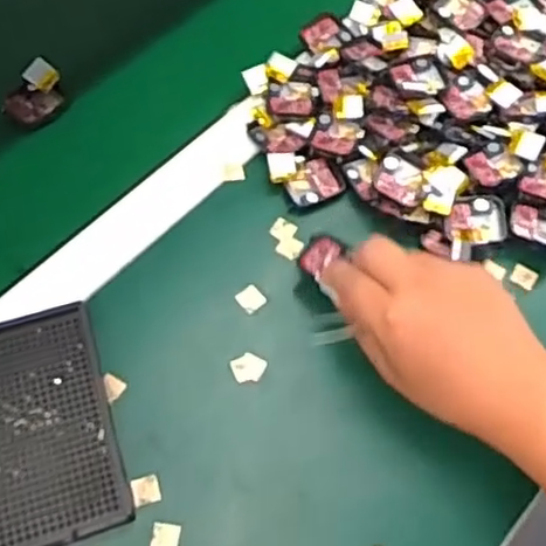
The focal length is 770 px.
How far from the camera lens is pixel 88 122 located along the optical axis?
0.613m

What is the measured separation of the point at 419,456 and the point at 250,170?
23.5 centimetres

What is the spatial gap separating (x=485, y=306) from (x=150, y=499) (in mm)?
229

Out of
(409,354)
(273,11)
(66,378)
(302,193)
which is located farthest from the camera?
(273,11)

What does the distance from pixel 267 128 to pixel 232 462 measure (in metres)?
0.242

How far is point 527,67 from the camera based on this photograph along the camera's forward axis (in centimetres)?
57.4

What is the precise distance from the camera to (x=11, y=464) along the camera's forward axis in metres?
0.468

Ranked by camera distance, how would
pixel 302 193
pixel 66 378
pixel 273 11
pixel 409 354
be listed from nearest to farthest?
pixel 409 354 < pixel 66 378 < pixel 302 193 < pixel 273 11

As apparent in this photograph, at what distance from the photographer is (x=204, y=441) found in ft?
1.622

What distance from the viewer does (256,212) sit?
0.561 meters

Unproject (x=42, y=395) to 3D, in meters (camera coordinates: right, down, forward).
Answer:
(-0.142, 0.075, 0.487)

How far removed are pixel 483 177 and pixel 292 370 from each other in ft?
0.651

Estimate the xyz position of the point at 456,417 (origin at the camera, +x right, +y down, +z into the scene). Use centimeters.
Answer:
(10.4, 8.1, 44.1)

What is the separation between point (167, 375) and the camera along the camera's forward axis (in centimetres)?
50.9

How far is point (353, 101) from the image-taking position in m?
0.572

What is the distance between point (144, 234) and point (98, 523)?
198 millimetres

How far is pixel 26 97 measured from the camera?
59.4 centimetres

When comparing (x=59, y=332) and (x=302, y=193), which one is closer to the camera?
(x=59, y=332)

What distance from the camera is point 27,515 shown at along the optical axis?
18.03 inches

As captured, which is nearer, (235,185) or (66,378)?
(66,378)

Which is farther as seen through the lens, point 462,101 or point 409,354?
point 462,101

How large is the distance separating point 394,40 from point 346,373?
263mm

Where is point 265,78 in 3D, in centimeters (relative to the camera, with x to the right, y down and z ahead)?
(-0.6, -15.2, 58.7)
